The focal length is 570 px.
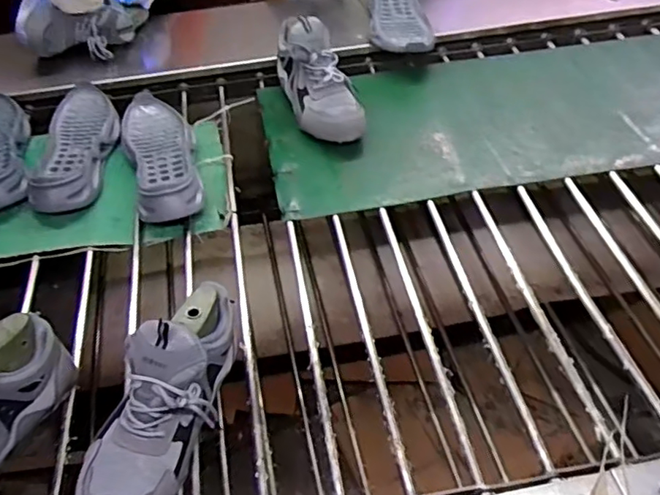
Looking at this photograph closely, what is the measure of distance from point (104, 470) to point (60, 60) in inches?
33.43

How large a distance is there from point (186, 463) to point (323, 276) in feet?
2.04

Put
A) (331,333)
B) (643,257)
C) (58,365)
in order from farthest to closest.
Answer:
1. (643,257)
2. (331,333)
3. (58,365)

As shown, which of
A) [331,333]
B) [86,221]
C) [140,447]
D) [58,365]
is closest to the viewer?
[140,447]

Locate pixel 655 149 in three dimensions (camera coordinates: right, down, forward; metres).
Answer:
(0.495, -0.148, 0.888)

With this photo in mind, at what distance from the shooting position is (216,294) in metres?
0.60

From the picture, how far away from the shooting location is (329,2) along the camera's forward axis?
123.3 centimetres

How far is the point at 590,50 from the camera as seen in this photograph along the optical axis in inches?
44.11

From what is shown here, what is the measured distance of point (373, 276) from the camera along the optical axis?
1.14 metres

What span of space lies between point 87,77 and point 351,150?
485mm

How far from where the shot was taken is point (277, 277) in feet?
3.86

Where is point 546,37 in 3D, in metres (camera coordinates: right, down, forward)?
(0.418, -0.405, 1.130)

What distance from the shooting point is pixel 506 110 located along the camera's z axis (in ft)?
3.20

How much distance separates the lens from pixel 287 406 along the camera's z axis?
1.26m

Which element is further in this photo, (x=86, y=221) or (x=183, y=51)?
(x=183, y=51)

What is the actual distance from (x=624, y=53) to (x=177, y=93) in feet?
2.77

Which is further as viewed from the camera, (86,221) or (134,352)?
(86,221)

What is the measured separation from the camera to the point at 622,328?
111.8 centimetres

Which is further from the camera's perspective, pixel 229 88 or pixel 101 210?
pixel 229 88

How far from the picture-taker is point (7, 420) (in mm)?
553

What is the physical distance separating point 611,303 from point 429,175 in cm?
52.4

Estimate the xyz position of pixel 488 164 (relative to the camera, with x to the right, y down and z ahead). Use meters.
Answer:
(0.241, -0.125, 0.881)

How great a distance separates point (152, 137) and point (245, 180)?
1.195ft
